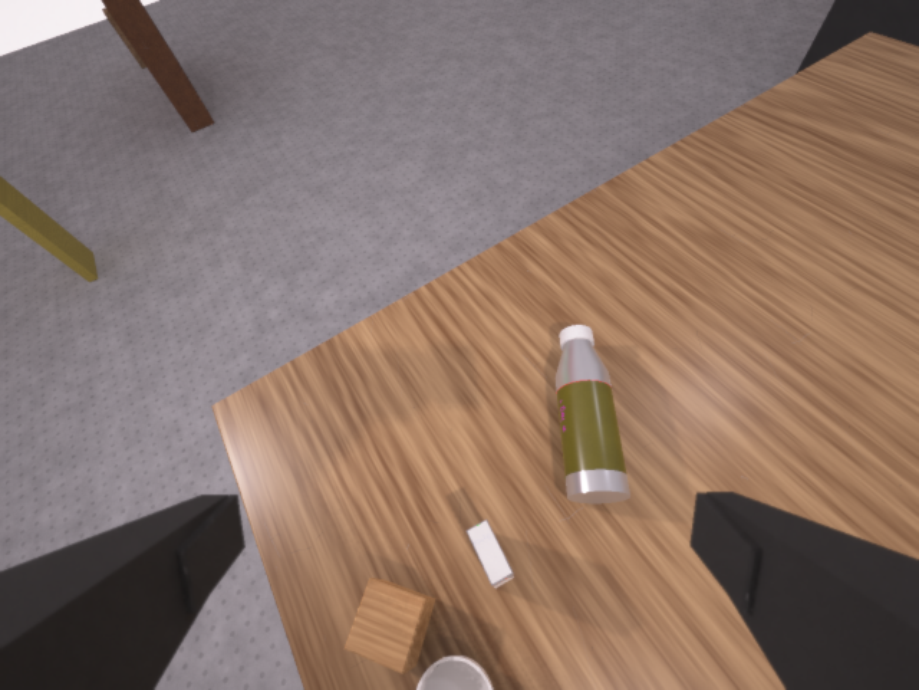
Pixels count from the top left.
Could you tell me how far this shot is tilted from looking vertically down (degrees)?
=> 32°.
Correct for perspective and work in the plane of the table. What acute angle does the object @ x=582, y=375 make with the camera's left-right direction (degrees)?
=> 88°.
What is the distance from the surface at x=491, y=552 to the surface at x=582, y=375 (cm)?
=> 15cm.
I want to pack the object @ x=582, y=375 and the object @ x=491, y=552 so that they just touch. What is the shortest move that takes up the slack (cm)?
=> 6cm.
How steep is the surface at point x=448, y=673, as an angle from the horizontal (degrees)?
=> 0°.
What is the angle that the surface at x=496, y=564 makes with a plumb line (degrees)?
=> 90°.
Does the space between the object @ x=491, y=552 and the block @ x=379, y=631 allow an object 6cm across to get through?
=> No.
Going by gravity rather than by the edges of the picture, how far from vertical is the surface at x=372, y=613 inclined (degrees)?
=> 90°.
